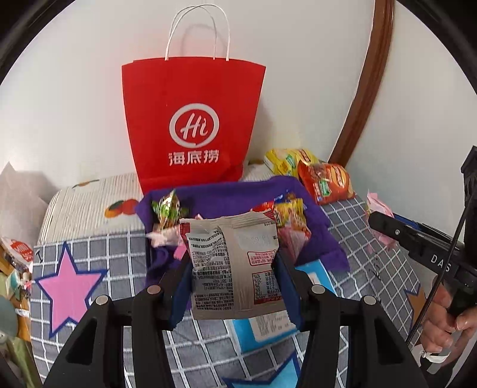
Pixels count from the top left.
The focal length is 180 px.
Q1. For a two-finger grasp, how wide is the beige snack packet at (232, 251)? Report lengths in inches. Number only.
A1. 1.9

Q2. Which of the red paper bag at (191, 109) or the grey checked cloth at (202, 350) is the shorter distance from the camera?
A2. grey checked cloth

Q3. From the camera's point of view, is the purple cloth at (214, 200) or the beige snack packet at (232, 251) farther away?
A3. purple cloth

